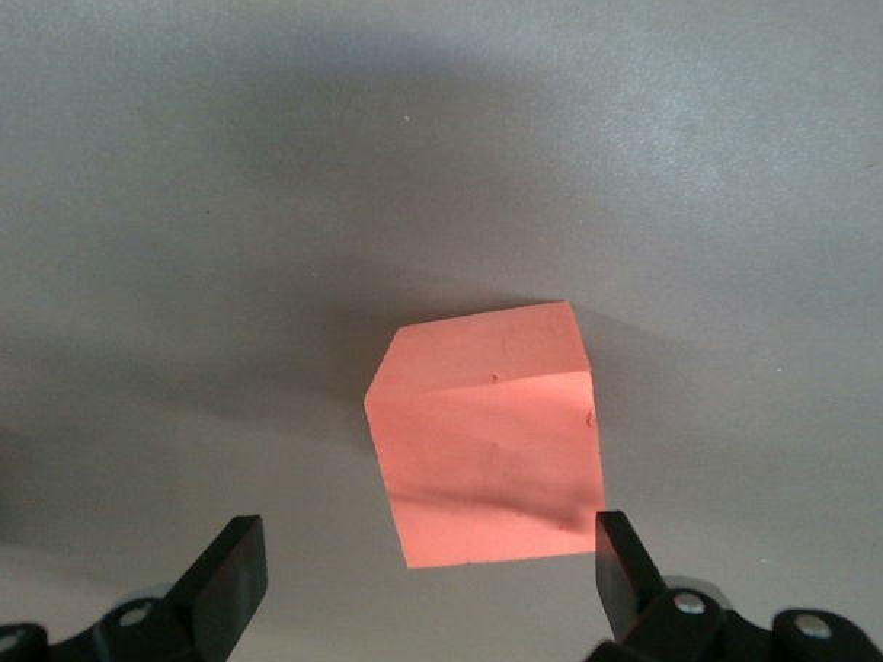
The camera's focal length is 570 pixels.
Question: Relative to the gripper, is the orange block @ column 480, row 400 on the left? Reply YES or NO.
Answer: NO

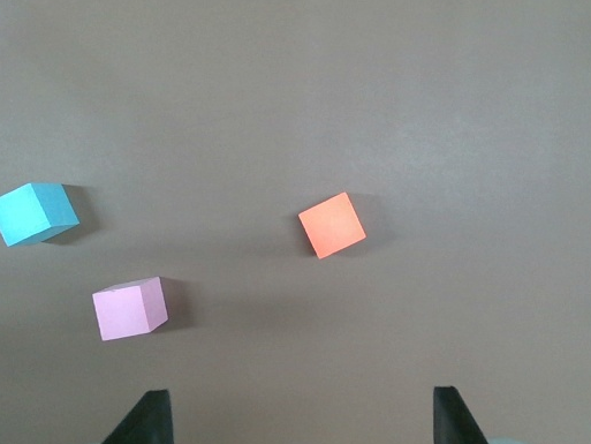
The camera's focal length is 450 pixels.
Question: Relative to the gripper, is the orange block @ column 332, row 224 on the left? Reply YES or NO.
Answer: NO

